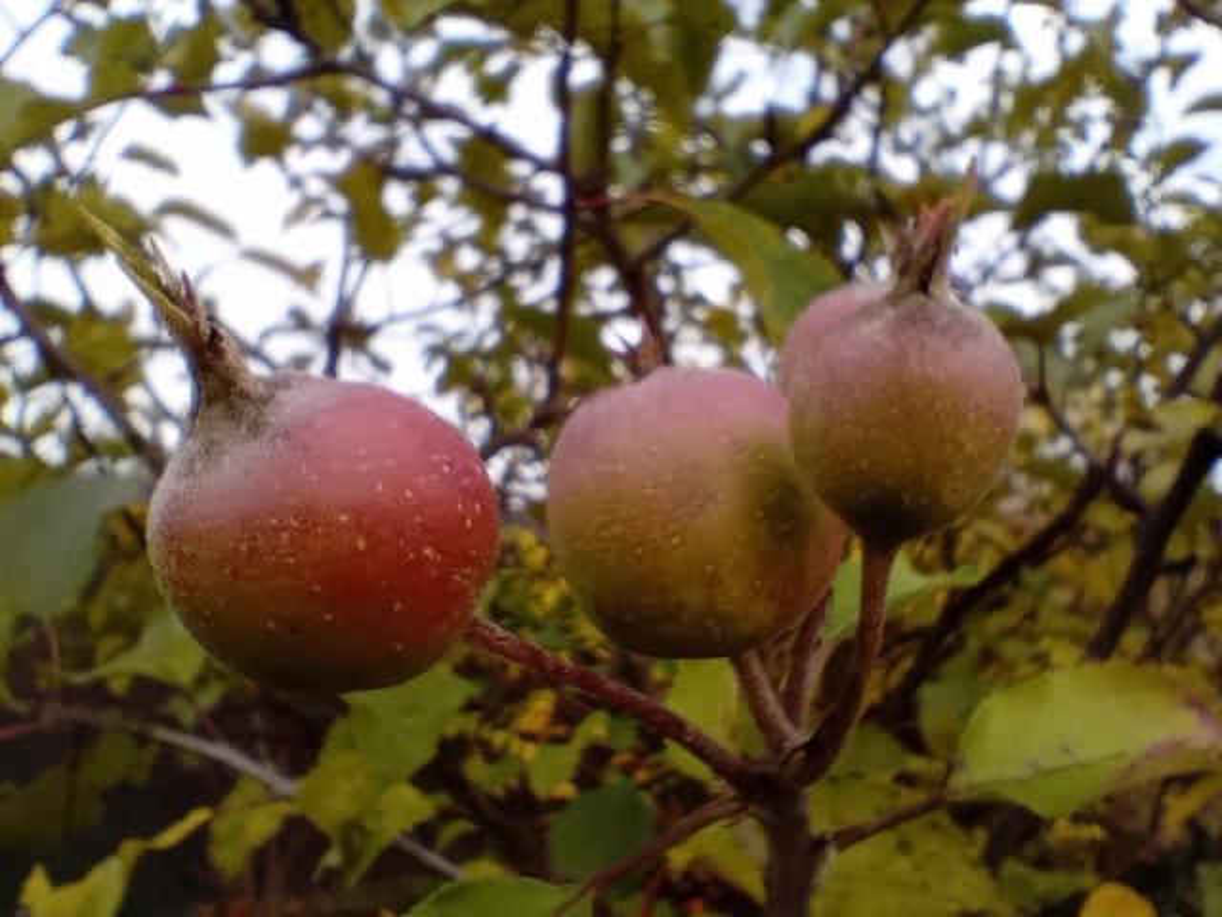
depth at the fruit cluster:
6 in
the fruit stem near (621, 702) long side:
1 in
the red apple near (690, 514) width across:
1 in
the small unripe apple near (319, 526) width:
1 in
